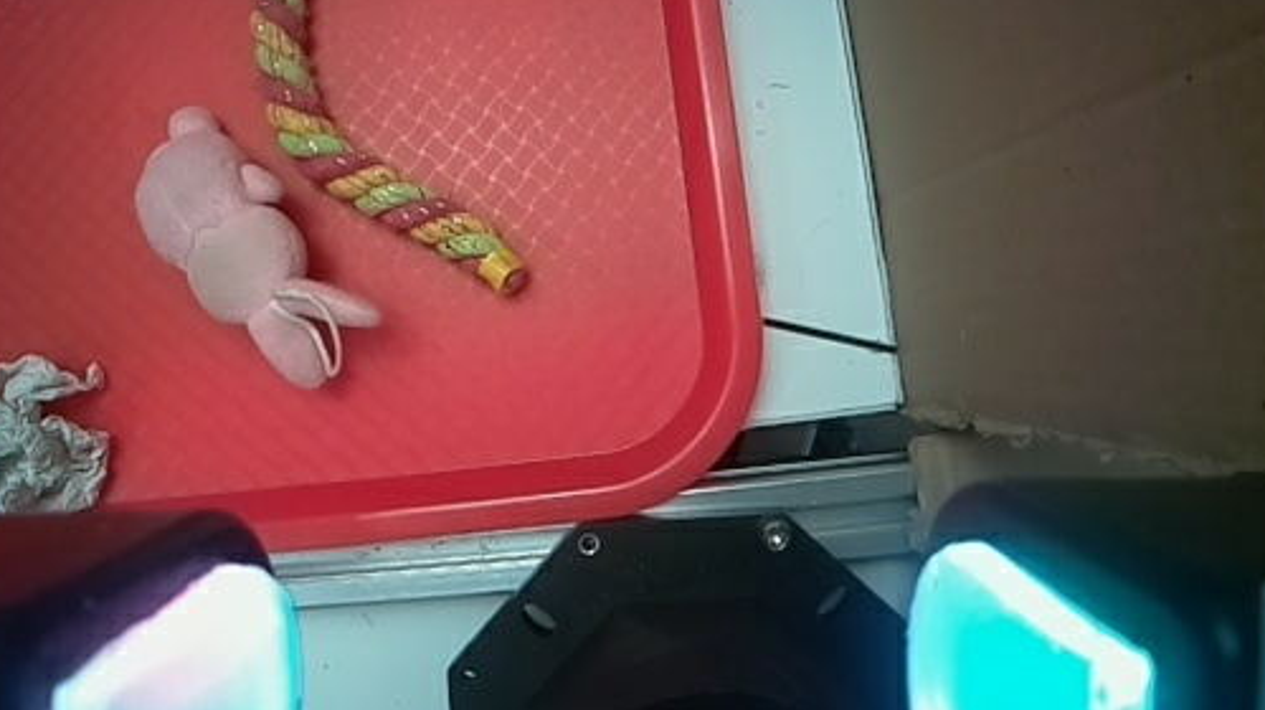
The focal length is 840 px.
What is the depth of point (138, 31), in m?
0.30
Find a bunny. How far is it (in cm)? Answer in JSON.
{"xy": [229, 239], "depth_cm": 25.4}
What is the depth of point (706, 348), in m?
0.29
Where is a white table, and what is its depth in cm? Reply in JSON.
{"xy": [804, 95], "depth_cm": 29.2}
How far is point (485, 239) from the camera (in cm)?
28.1
